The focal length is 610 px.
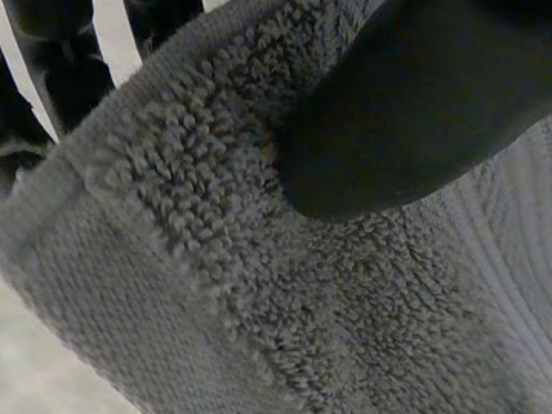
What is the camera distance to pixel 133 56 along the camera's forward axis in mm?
700

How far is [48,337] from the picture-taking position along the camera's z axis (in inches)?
26.04

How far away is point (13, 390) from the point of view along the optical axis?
0.65m

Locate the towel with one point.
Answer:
(357,367)

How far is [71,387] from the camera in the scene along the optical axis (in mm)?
667
